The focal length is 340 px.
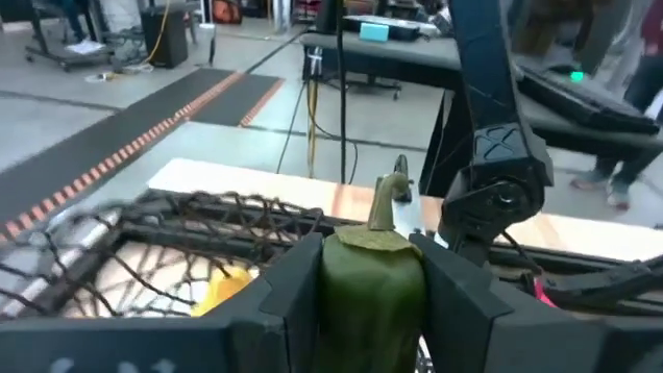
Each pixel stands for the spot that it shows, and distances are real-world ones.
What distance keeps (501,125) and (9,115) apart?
10.660 feet

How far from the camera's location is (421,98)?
359.0 cm

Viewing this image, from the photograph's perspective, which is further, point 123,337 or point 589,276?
point 589,276

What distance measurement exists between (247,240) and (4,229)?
1762 mm

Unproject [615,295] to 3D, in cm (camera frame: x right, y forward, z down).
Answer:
(27.9, 32.3, 10.7)

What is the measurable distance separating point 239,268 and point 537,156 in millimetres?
290

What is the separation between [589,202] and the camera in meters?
2.034

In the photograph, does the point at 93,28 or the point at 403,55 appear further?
the point at 93,28

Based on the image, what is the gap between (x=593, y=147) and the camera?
2.065 ft

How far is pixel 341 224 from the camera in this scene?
0.403 metres

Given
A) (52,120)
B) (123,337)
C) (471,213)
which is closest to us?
(123,337)

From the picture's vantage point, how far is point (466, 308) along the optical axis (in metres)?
0.067

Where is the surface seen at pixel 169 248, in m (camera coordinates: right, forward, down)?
(-0.174, 0.362, 0.067)

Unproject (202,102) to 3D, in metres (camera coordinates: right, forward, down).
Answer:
(-1.114, 2.933, -0.726)

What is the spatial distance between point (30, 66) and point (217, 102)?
1.941m

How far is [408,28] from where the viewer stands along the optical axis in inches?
31.26

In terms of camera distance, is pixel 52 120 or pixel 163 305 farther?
pixel 52 120

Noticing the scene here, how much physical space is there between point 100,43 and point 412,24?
3.884 metres

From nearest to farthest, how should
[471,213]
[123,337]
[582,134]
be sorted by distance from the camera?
[123,337] < [471,213] < [582,134]

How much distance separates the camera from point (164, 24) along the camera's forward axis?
3.362 metres

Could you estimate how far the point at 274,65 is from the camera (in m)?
4.128

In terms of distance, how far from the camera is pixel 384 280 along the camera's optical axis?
8.3 centimetres

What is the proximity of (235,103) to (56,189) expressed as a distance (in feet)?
5.070
